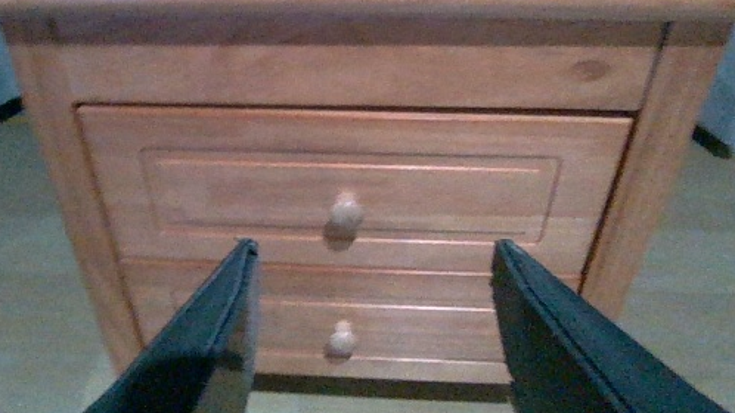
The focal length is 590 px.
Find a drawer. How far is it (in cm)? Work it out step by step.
Position in the image: (192, 180)
Edges: (99, 184), (605, 196)
Apparent span = √((605 - 99)² + (196 - 184)²) = 506 px
Physical span ≈ 38.2 cm
Depth = focal length × physical span / apparent span = 590 × 38.2 / 506 = 44.5 cm
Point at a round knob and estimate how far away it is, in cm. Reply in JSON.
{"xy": [346, 217], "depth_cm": 43.8}
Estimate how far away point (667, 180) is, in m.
0.412
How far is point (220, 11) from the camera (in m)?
0.352
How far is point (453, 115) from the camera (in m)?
0.399
